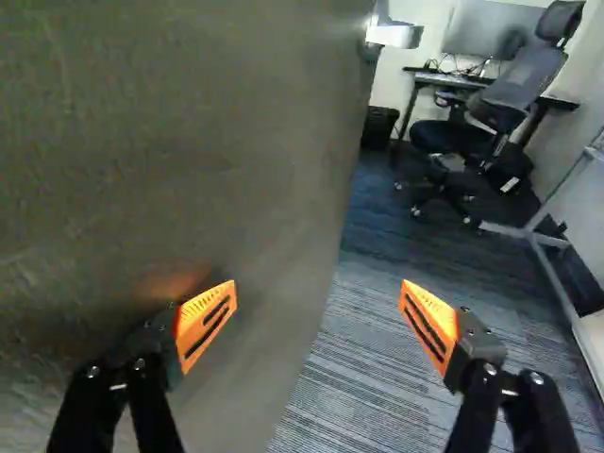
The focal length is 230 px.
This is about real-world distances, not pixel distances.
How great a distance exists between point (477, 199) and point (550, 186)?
0.511 meters

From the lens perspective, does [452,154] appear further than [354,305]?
Yes

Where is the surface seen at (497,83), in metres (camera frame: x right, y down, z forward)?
(1.188, -0.965, 1.386)

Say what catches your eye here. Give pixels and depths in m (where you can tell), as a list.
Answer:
- office chair (491, 105)
- metal-framed stand (545, 260): 1.266 m
- desk (424, 79): 1.847 m
- metal handle (394, 34)

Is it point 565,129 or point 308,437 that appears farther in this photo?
point 565,129

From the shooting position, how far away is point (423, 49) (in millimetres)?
2063

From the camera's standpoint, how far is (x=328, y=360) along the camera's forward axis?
0.913 meters

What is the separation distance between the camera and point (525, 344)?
0.991 m

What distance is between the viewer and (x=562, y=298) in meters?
1.078

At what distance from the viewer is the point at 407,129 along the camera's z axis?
2492 mm

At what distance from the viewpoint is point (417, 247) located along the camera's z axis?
142.5 cm

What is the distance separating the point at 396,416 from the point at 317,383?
0.297 m

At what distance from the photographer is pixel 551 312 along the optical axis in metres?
1.115

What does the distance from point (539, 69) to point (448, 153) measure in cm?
59.1

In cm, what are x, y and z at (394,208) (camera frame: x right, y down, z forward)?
(65.0, -21.6, 174.3)

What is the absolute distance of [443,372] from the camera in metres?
0.123

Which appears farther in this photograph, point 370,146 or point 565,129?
point 370,146

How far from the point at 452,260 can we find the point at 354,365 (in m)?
0.900
